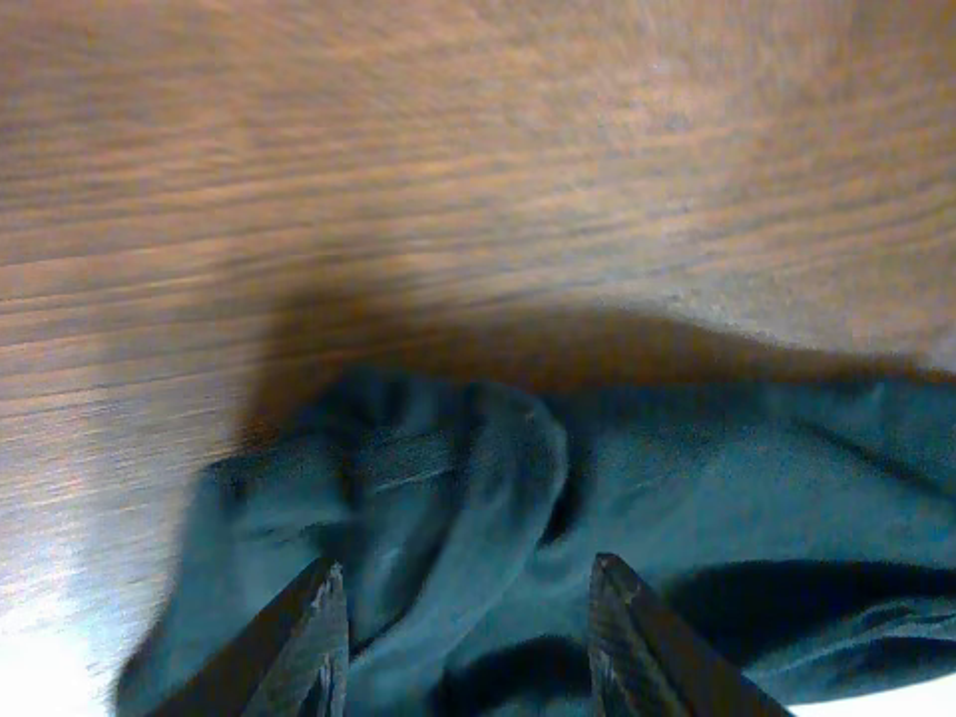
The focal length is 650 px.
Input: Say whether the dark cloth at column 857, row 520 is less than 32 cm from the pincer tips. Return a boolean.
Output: True
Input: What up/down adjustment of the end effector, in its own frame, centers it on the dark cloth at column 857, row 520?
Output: Down: 6.3 cm
